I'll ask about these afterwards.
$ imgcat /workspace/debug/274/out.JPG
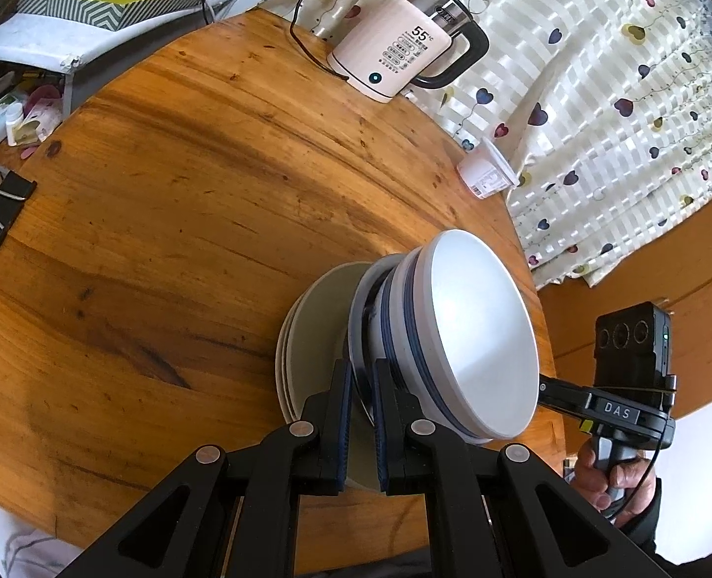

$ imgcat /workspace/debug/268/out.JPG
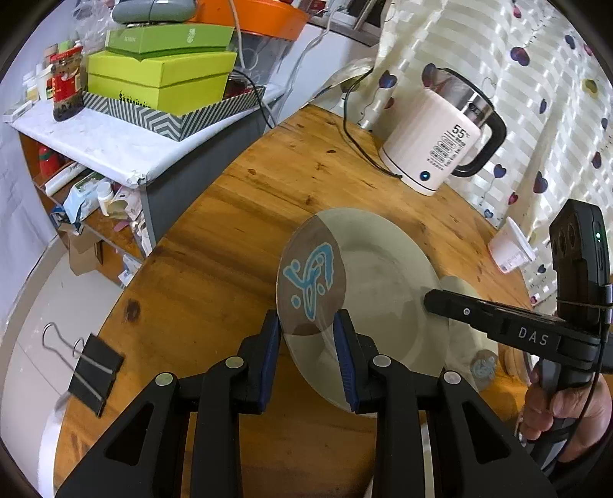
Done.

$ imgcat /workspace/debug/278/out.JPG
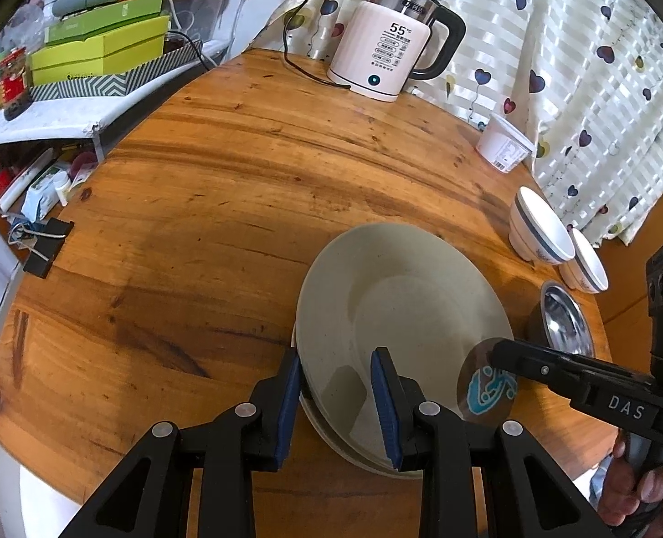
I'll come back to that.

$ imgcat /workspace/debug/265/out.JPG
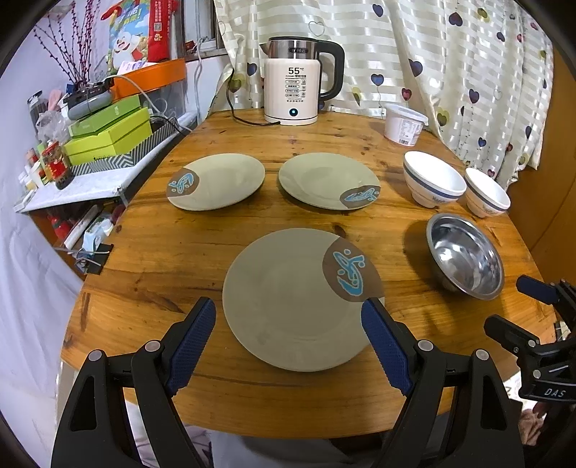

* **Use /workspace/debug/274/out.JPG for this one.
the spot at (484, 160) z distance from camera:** 48.9cm
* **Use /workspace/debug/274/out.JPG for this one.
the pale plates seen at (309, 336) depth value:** 15.0cm
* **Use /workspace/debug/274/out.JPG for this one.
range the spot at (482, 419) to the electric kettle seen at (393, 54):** 49.5cm
